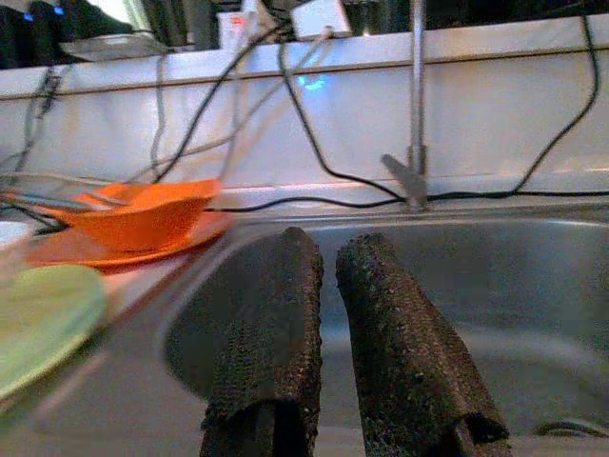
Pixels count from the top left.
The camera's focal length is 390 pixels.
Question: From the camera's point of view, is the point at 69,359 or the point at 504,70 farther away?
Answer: The farther one is the point at 504,70.

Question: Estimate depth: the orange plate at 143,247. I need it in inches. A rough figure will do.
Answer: About 16 in from the camera.

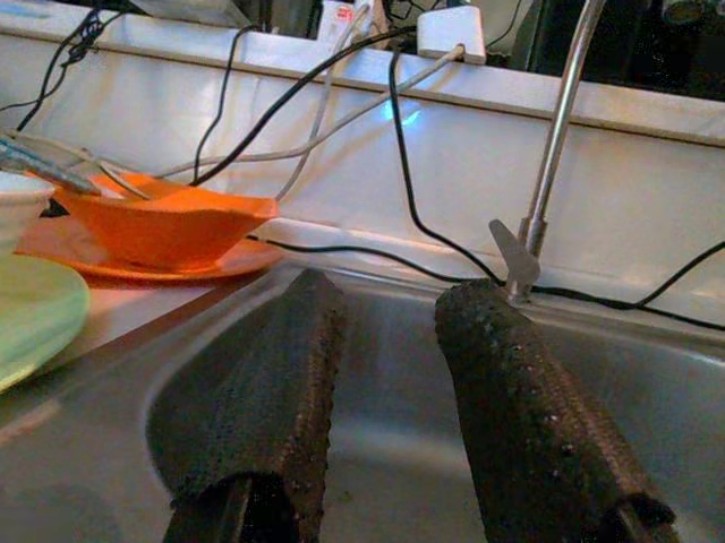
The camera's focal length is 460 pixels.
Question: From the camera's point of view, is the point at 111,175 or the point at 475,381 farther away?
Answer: The farther one is the point at 111,175.

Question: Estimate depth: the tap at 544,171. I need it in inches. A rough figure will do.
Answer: About 18 in from the camera.

